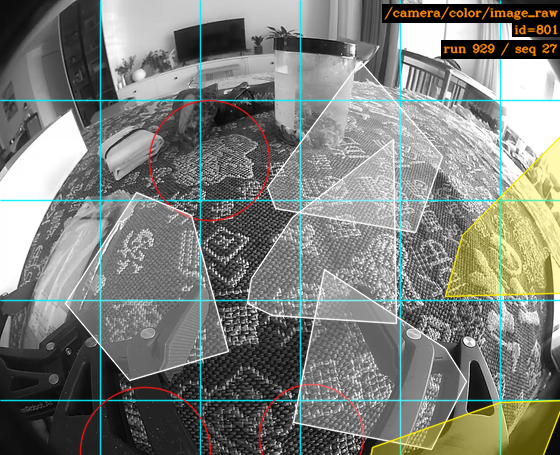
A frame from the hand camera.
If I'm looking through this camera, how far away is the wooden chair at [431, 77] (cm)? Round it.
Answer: 125
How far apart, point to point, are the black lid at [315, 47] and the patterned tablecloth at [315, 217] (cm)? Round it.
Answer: 15
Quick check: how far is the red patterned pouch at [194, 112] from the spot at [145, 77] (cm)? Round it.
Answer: 298
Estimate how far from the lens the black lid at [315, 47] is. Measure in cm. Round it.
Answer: 13
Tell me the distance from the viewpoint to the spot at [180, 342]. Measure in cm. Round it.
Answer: 7
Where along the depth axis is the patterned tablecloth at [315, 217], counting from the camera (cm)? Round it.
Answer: 15
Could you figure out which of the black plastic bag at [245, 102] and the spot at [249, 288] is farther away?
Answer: black plastic bag at [245, 102]
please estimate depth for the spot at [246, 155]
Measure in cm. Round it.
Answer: 21
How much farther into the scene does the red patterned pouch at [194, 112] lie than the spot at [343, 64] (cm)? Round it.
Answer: 5
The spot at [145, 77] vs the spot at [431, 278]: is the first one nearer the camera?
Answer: no
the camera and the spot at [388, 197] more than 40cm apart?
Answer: no
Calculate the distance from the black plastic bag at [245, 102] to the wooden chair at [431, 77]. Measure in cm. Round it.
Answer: 223
